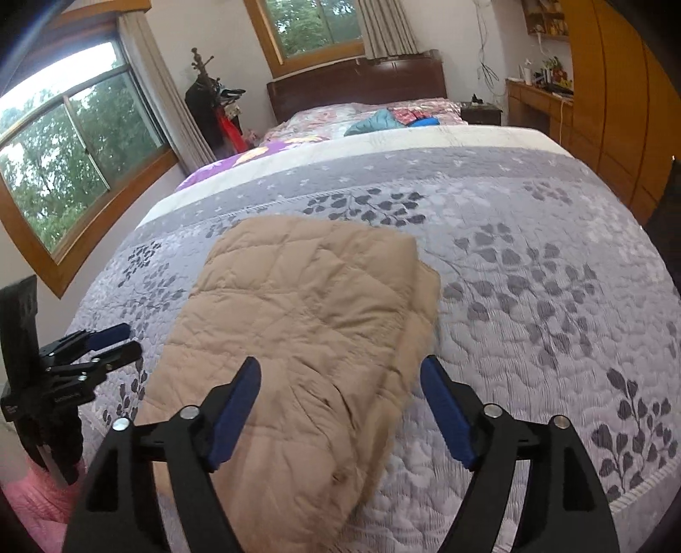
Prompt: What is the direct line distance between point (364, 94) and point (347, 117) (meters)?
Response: 0.587

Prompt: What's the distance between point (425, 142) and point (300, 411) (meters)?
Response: 0.626

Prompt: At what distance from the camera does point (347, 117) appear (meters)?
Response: 2.004

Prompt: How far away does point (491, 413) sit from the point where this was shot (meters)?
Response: 0.069

